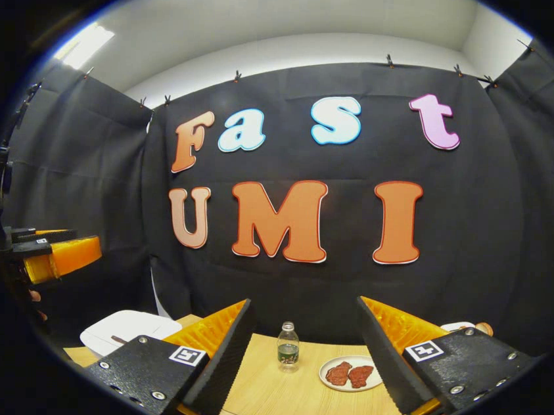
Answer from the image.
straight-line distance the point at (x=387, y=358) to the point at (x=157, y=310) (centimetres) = 131
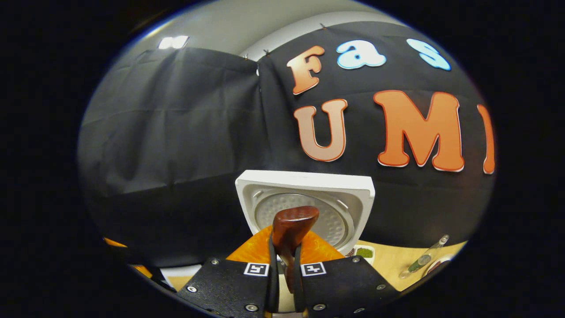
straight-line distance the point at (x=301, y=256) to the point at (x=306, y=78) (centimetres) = 74
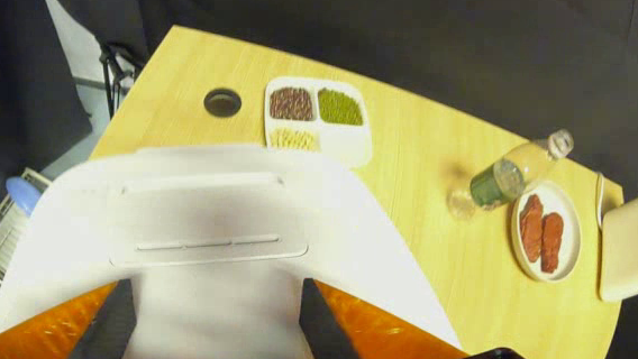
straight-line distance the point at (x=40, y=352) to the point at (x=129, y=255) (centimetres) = 14
